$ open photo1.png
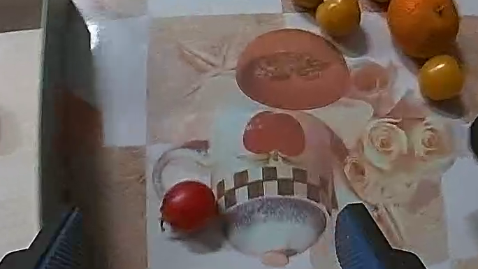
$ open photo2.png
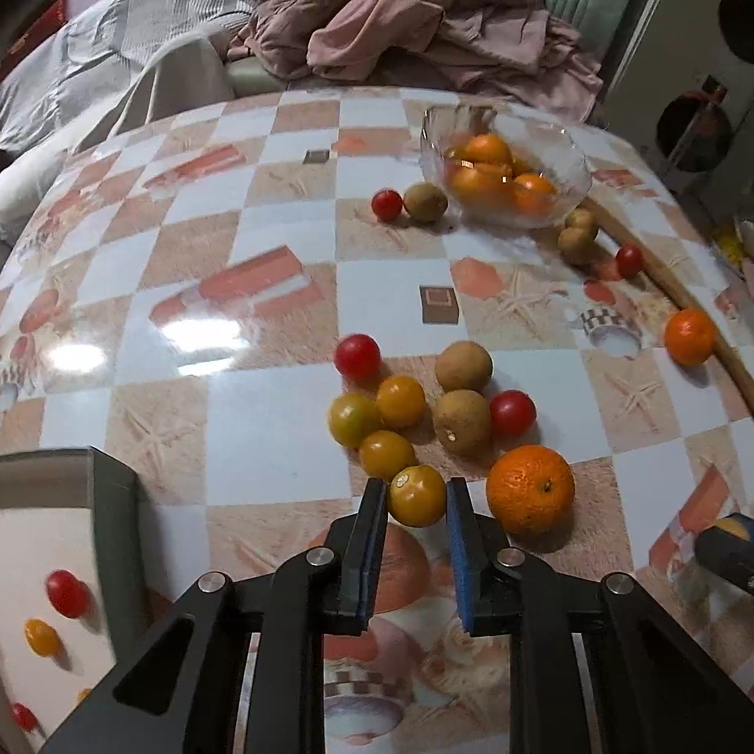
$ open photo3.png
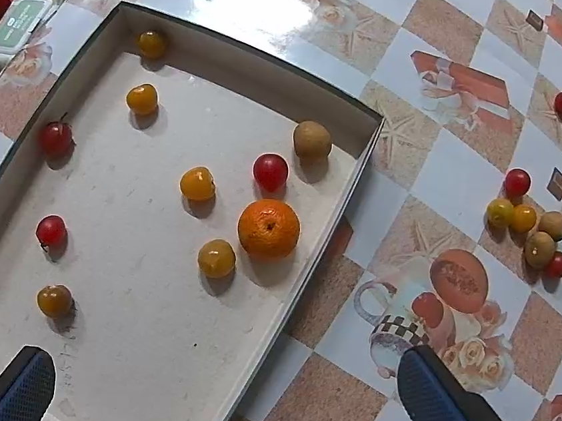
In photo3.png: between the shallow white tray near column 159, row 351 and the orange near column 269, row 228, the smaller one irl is the orange.
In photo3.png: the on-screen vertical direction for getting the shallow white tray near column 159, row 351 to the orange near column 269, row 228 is up
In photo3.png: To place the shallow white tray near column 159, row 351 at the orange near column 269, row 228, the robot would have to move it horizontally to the right in the image.
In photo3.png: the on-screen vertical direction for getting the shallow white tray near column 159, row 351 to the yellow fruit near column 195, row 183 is up
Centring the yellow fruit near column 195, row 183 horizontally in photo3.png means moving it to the right.
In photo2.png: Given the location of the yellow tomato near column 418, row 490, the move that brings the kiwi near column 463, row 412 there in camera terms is 0.7 in to the left, 1.0 in down and 1.0 in back.
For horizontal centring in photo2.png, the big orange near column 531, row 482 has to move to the left.
